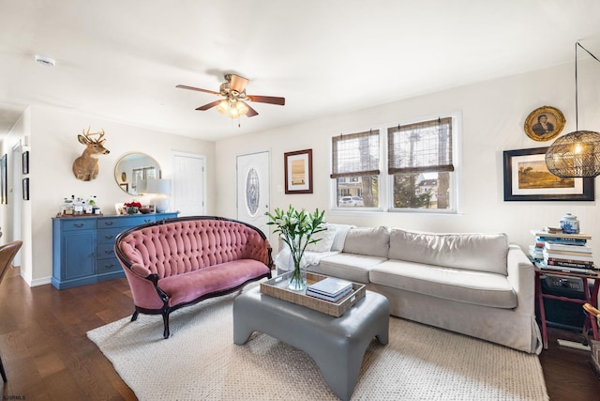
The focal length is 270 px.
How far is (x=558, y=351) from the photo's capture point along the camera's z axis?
82.4 inches

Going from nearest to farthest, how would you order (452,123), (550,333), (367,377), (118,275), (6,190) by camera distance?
(367,377) → (550,333) → (452,123) → (118,275) → (6,190)

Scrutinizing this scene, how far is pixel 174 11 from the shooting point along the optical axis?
1.89 m

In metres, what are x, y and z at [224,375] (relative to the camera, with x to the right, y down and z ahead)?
(-0.53, 1.23, 1.87)

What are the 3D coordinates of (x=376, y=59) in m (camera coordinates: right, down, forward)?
(0.74, -1.36, 2.57)

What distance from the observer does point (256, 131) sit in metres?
5.25

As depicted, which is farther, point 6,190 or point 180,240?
point 6,190

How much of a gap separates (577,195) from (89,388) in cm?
436

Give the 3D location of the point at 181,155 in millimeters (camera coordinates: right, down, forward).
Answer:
(-2434, -924, 5465)

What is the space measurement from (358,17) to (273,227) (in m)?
3.80

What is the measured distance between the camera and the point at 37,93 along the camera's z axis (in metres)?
3.27

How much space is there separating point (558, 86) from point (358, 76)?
200 centimetres

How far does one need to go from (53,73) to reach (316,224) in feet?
10.4

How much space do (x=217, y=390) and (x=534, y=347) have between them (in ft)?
7.83

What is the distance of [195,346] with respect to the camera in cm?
223

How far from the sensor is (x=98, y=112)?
3982 millimetres

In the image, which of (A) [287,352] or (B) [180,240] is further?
(B) [180,240]

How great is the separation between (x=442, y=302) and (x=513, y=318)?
506 millimetres

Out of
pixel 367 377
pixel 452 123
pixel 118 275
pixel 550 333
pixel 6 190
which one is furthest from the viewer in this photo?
pixel 6 190

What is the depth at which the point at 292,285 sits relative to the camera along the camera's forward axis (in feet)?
7.37

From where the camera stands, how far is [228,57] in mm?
2473

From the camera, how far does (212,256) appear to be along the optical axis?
328 centimetres

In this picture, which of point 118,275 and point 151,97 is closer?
point 151,97
